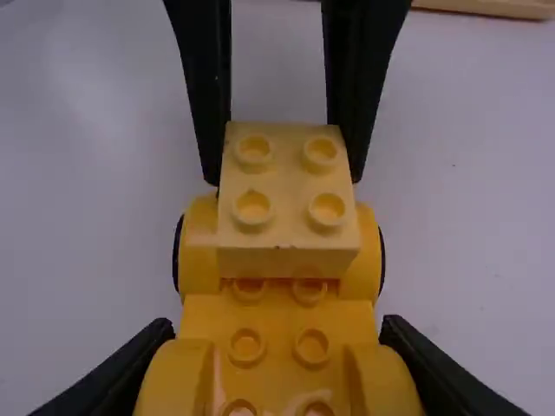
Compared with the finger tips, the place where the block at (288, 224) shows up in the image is higher.
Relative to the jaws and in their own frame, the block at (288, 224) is 0.002 m to the right, 0.036 m up and 0.001 m back.
